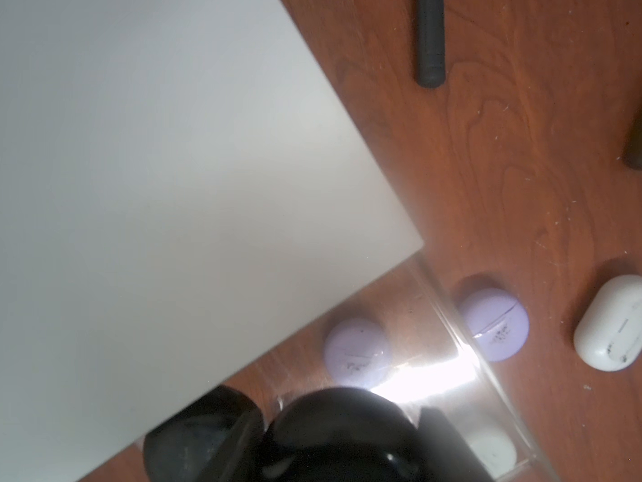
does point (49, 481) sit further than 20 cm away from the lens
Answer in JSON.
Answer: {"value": false}
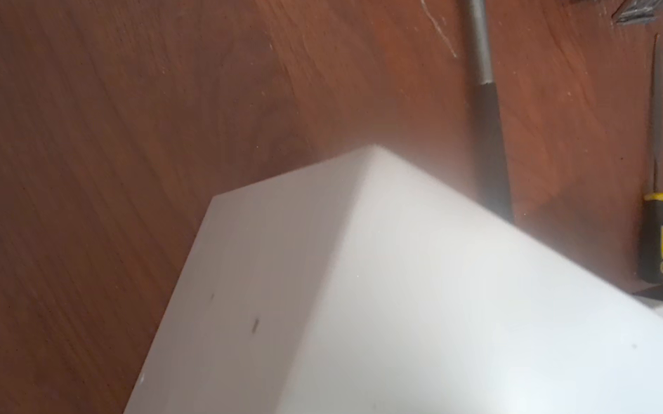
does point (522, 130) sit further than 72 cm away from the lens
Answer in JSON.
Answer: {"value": false}
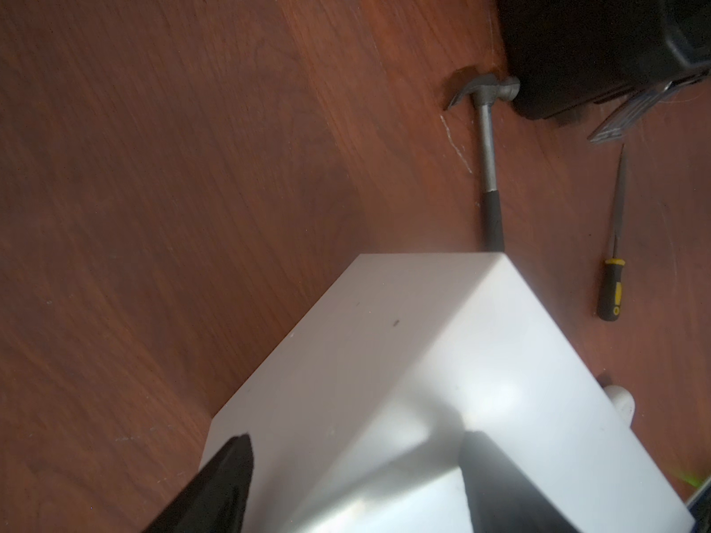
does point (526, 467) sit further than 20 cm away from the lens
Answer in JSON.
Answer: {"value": false}
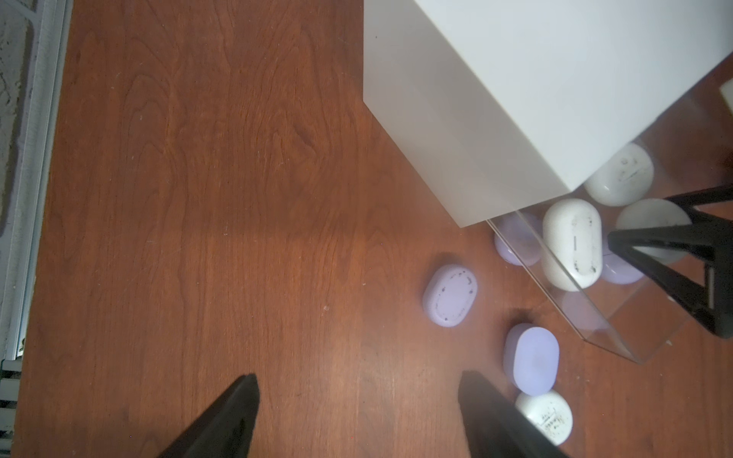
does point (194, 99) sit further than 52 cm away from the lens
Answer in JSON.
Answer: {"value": false}
